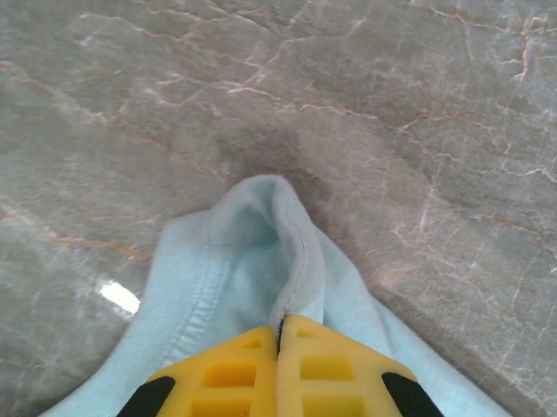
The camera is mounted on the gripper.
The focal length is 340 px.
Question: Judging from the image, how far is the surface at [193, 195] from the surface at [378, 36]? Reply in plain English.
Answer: My estimate is 3.4 inches.

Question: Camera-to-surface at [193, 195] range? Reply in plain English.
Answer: About 5.0 inches.

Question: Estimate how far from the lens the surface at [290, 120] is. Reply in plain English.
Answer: Close to 4.9 inches.

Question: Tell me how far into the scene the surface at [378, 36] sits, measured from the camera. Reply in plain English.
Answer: I'd say 4.7 inches.

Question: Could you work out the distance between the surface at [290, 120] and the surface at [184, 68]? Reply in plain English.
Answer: roughly 1.6 inches

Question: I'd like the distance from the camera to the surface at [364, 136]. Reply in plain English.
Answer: 5.0 inches, roughly.

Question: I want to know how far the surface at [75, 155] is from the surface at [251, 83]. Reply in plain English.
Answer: That's roughly 2.7 inches.

